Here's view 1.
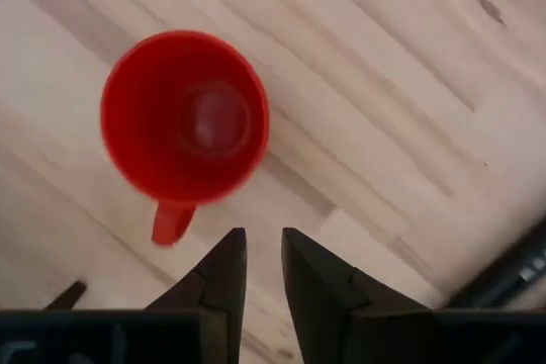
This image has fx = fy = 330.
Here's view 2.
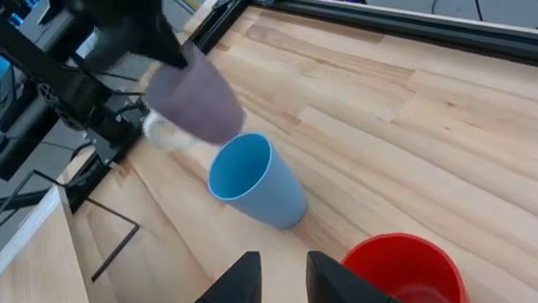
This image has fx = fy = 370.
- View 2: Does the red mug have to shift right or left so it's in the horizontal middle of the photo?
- Left.
